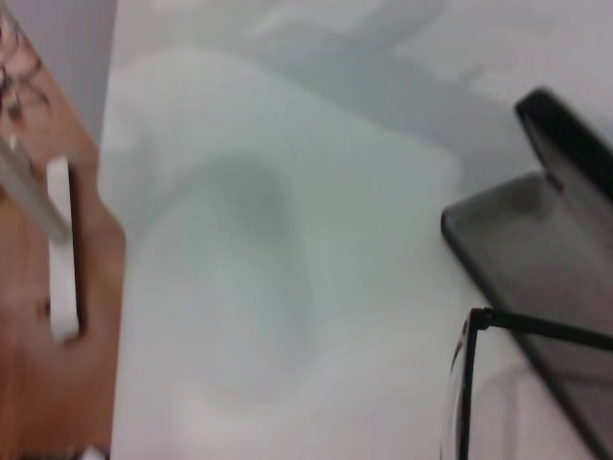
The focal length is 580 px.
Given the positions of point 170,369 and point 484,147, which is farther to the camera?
point 484,147

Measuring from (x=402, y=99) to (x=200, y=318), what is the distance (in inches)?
8.35

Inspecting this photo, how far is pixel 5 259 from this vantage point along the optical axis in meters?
1.288

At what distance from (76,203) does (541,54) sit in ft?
3.854

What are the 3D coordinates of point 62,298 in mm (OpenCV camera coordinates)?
(-501, 133, 1172)

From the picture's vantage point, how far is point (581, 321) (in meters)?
0.297

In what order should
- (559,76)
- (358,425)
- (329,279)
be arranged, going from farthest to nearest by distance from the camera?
(559,76), (329,279), (358,425)

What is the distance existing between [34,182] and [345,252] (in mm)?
1045

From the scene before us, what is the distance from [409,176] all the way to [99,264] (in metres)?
1.017

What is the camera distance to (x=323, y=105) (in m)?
0.427

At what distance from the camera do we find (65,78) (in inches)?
30.78

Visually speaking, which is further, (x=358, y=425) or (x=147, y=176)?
(x=147, y=176)

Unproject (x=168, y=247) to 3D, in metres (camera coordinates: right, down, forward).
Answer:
(-0.092, 0.010, 0.369)

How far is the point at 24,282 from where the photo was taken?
4.078ft

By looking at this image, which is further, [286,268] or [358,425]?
[286,268]

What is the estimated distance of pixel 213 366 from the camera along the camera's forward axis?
0.316 metres

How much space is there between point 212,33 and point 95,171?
1.010 metres

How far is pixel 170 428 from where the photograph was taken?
0.978ft

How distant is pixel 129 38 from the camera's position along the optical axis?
511mm

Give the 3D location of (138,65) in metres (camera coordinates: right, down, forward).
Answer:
(-0.145, -0.138, 0.486)

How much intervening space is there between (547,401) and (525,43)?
272 millimetres

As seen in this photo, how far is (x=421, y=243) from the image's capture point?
344mm

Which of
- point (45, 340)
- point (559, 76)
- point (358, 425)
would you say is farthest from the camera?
point (45, 340)
